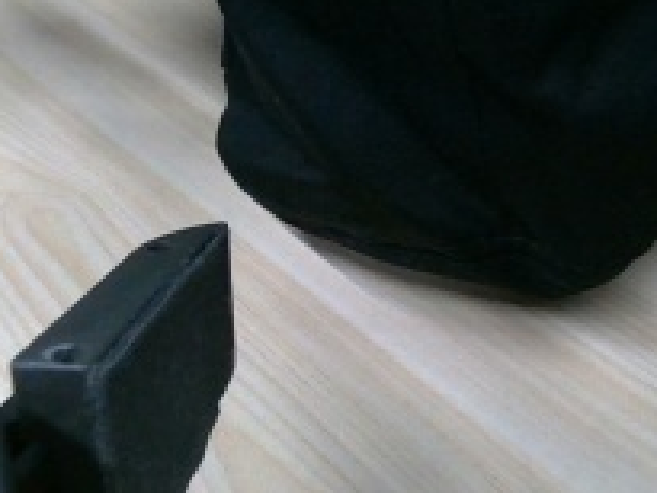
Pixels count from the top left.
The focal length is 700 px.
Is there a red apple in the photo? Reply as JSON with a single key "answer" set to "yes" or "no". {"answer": "no"}
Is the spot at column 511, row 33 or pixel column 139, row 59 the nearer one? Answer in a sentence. Pretty sure it's the spot at column 511, row 33.
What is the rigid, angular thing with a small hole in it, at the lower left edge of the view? a gripper finger
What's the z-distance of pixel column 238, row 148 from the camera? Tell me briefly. Close to 7.5 in.
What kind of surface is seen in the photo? It is a light surface with a wood-grain pattern.
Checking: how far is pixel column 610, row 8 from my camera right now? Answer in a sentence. The camera is 4.6 in from pixel column 610, row 8.
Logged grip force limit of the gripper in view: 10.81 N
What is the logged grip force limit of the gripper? 10.81 N
